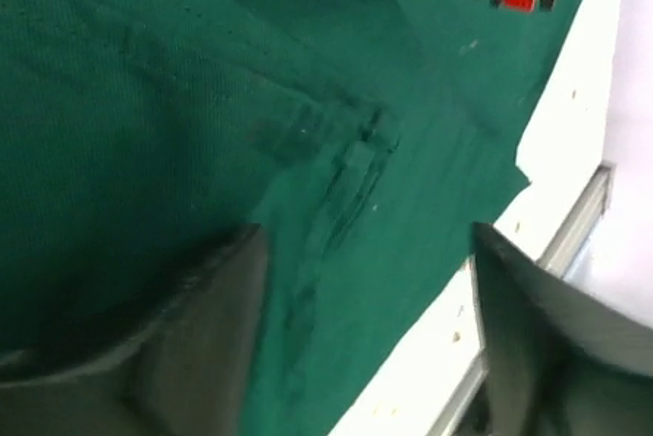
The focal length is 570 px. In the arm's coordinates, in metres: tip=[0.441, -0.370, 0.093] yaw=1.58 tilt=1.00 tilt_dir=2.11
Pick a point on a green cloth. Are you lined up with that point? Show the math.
Green cloth: pixel (157, 74)
Where the gripper would land if lowered vertically: (298, 198)
Offset right in the picture ≈ -0.036 m
Offset up in the picture ≈ 0.045 m
Picture right, in the arm's axes = (cos(yaw), sin(yaw)) = (cos(1.58), sin(1.58)) = (-0.009, 1.000)
Picture up, in the arm's axes = (-sin(yaw), cos(yaw)) = (-1.000, -0.009)
Move = offset right · picture right + offset up · picture up = -0.036 · (-0.009, 1.000) + 0.045 · (-1.000, -0.009) = (-0.045, -0.036) m
Goal = tip + move = (0.441, -0.370) + (-0.045, -0.036) = (0.396, -0.406) m
Distance to move = √((-0.045)² + (-0.036)²) = 0.058 m
Lined up (within 0.02 m)? 0.058 ≥ 0.02, so no
